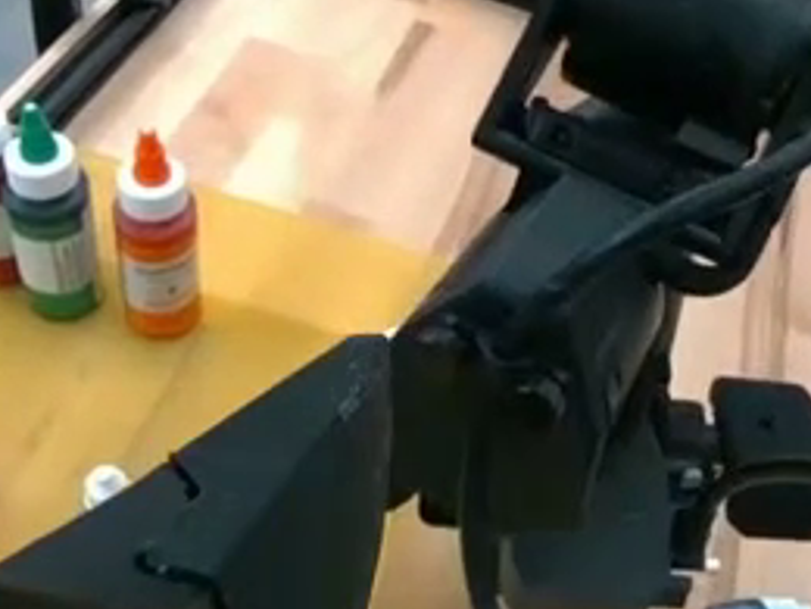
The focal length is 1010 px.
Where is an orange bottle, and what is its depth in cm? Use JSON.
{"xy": [157, 201], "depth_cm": 41.8}
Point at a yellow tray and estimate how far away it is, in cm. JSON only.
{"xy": [73, 391], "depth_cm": 45.3}
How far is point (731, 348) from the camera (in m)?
0.55
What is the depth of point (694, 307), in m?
0.56
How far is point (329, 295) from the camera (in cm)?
51.8
